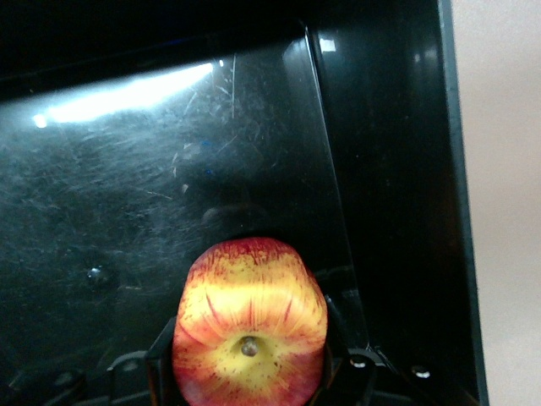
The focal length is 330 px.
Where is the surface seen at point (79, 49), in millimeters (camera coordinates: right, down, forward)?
(-92, -74, 153)

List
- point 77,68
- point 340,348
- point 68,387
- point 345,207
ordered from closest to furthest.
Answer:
point 68,387 → point 340,348 → point 77,68 → point 345,207

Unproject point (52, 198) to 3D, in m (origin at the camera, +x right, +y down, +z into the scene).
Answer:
(-0.118, -0.004, 0.174)

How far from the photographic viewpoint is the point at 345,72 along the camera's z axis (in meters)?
0.152

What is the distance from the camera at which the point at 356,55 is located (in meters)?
0.139

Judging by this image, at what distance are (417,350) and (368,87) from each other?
136 mm

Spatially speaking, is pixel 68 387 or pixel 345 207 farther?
pixel 345 207

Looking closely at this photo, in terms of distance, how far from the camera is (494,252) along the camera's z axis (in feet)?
0.749

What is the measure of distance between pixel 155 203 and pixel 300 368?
0.115m

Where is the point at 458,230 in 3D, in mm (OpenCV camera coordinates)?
(65, 8, 114)

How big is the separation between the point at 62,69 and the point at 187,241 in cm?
10.8

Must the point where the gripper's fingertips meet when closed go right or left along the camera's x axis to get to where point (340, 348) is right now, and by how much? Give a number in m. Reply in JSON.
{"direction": "right", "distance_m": 0.036}

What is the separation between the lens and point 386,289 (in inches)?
7.09

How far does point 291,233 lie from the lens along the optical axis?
0.200 metres

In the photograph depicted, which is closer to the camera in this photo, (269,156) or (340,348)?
(340,348)

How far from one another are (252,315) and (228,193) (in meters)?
0.085

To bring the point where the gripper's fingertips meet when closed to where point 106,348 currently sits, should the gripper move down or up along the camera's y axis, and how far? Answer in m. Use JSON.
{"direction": "down", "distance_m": 0.024}

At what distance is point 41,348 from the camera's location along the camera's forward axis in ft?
0.629

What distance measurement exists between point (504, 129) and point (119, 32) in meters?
0.229

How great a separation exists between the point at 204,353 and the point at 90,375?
12.7 centimetres

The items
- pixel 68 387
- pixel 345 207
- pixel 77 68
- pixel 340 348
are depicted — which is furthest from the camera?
pixel 345 207

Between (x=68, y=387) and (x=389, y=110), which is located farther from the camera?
(x=389, y=110)

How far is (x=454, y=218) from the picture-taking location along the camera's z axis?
11.4cm

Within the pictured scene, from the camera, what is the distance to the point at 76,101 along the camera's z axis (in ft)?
0.541

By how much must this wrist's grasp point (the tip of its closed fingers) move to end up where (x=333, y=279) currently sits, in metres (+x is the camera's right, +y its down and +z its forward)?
(0.049, -0.015, 0.048)

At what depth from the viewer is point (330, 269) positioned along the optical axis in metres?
0.210

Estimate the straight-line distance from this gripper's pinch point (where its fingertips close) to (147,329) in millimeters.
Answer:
76
